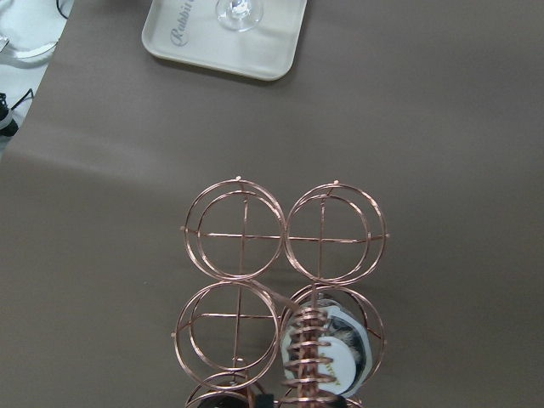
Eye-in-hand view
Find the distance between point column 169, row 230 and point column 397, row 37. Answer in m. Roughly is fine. 0.43
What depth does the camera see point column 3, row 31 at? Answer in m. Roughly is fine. 0.69
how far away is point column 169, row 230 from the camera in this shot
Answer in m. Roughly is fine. 0.52
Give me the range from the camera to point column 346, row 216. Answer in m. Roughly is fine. 0.52
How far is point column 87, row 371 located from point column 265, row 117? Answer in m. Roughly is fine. 0.40
